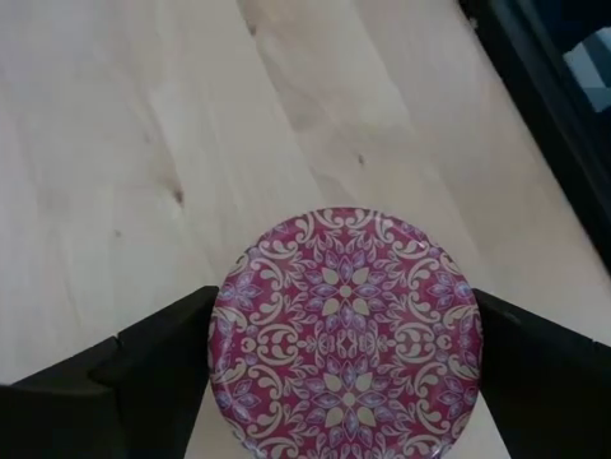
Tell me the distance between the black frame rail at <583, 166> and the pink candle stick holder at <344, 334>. About 13.5cm.
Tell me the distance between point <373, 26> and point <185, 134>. About 9.2cm.
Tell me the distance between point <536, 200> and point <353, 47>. About 9.6cm.
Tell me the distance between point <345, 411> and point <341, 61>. About 13.6cm.
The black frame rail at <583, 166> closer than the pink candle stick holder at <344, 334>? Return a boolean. False
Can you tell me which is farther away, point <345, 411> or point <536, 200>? Point <536, 200>.
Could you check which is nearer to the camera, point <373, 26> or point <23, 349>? Point <23, 349>.
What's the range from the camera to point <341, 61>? About 16.9cm.
